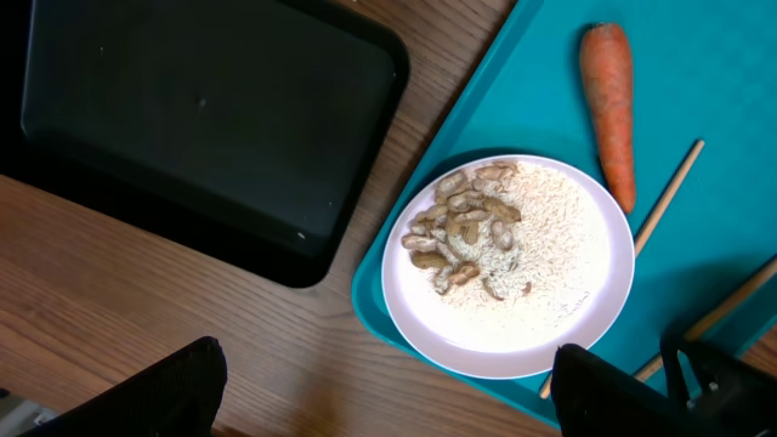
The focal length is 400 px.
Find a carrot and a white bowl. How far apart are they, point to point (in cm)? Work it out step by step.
Carrot: at (605, 54), depth ≈ 23.8 cm
White bowl: at (494, 364), depth ≈ 32.8 cm
Difference across the image ≈ 22.6 cm
Depth difference = 32.8 - 23.8 = 9.0 cm
Total distance = √(difference across the image² + depth difference²) = √(22.6² + 9.0²) = 24.3 cm
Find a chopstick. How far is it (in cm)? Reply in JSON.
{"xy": [675, 182], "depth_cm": 28.3}
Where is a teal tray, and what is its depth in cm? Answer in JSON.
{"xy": [702, 40], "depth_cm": 25.4}
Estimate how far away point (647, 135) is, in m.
0.275
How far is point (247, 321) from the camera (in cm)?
34.6
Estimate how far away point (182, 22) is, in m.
0.267
